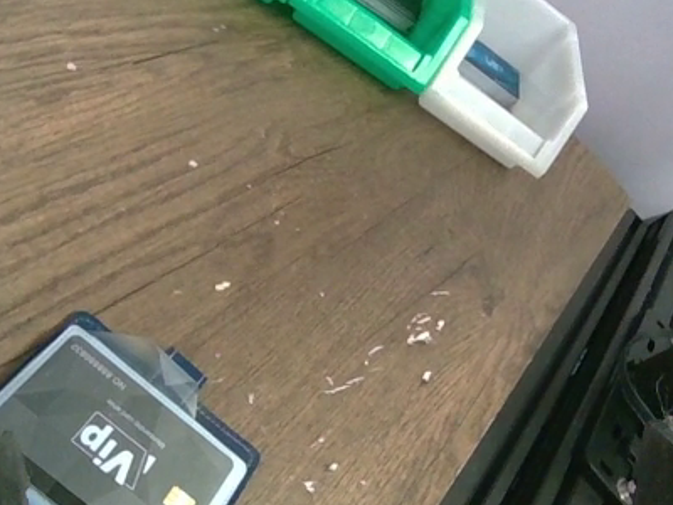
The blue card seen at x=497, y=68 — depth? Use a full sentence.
The blue card seen at x=497, y=68 appears at a camera distance of 622mm.
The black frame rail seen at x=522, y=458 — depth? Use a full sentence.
The black frame rail seen at x=522, y=458 appears at a camera distance of 394mm.
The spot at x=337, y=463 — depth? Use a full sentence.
The spot at x=337, y=463 appears at a camera distance of 322mm.
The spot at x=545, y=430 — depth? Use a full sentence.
The spot at x=545, y=430 appears at a camera distance of 419mm.
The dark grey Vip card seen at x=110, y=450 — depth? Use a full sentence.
The dark grey Vip card seen at x=110, y=450 appears at a camera distance of 253mm.
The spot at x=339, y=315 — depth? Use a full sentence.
The spot at x=339, y=315 appears at a camera distance of 372mm.
